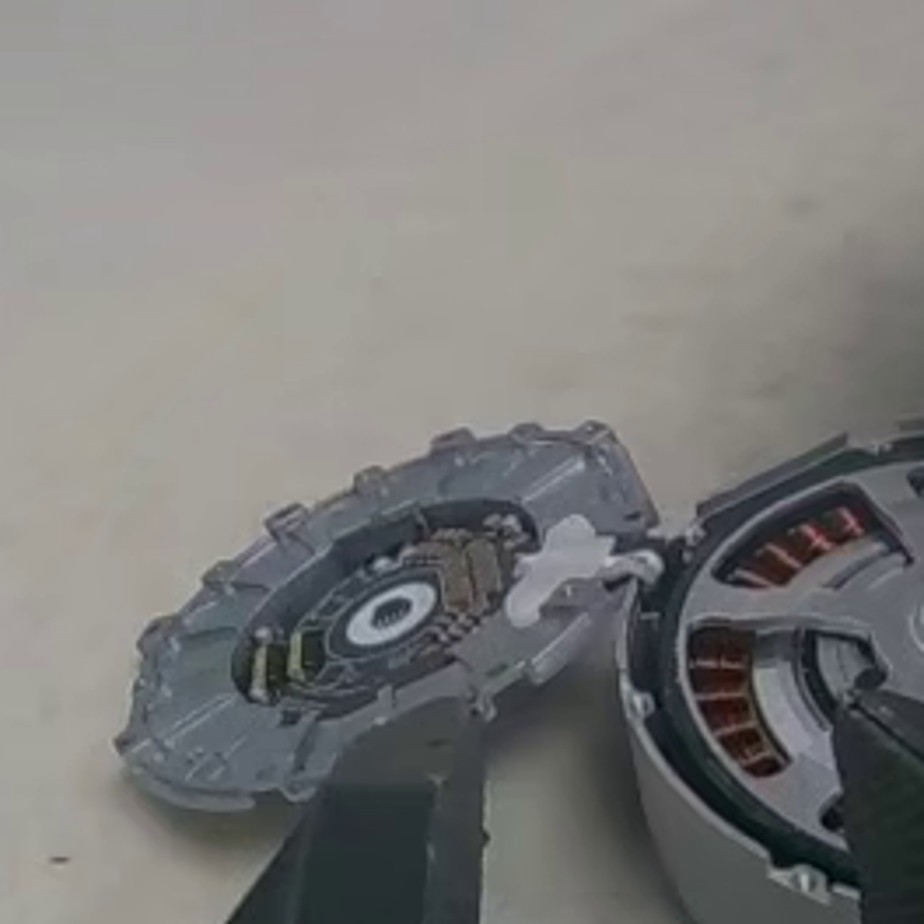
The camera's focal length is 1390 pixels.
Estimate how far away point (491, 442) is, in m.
0.24
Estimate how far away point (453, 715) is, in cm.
10.3
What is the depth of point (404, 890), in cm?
7.5
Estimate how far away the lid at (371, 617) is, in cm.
21.9
